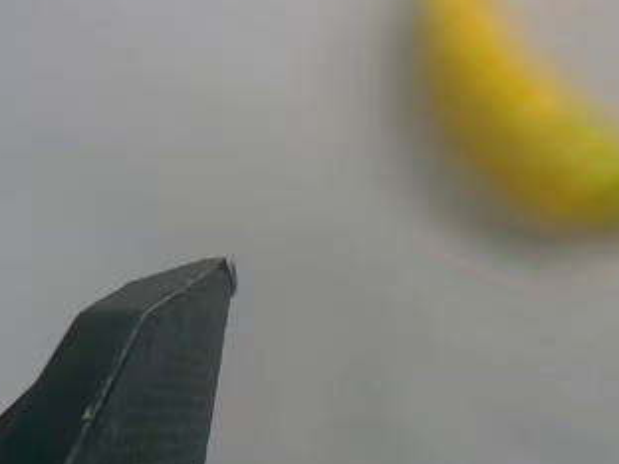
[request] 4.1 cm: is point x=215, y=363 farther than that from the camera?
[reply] yes
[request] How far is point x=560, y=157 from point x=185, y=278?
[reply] 11.0 cm
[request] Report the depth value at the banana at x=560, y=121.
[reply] 17.6 cm
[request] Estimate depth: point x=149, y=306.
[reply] 7.7 cm
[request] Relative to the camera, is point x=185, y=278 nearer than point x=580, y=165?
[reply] yes
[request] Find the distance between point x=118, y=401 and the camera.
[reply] 6.8 cm
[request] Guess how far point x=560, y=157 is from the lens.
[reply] 17.1 cm
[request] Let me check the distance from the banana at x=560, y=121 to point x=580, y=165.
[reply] 1.3 cm
